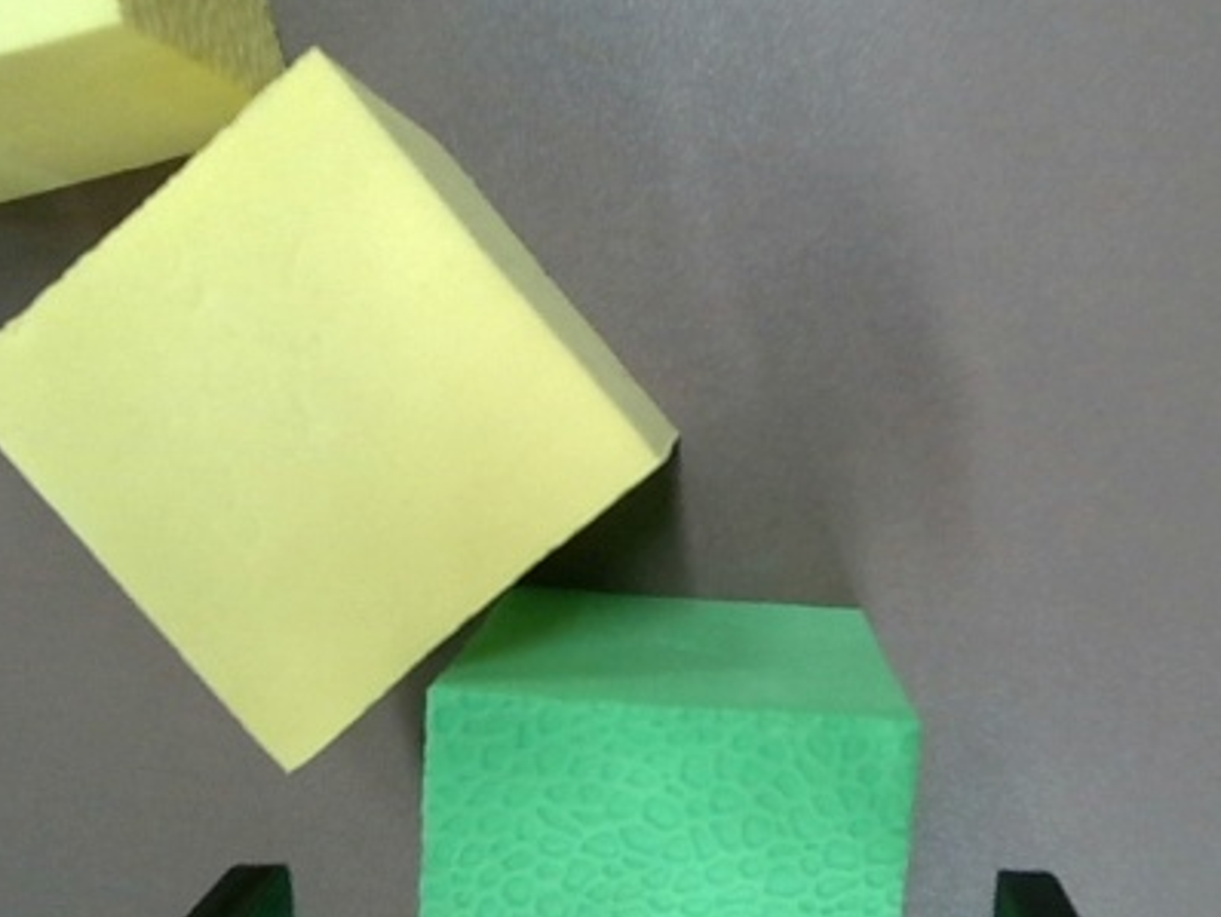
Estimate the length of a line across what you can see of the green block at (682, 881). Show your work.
Real size ≈ 5.9 cm
Endpoints: (421, 865), (902, 895)
Apparent size = √((902 − 421)² + (895 − 865)²) = 482 px
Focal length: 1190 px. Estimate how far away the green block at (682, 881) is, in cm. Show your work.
Distance from the camera = focal length × real size ÷ apparent size = 1190 × 5.9 ÷ 482 = 14.6 cm
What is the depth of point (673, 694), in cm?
14.7
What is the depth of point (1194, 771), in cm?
20.7
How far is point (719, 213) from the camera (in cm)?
19.5
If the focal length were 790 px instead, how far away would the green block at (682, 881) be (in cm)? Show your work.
Distance from the camera = focal length × real size ÷ apparent size = 790 × 5.9 ÷ 482 = 9.7 cm
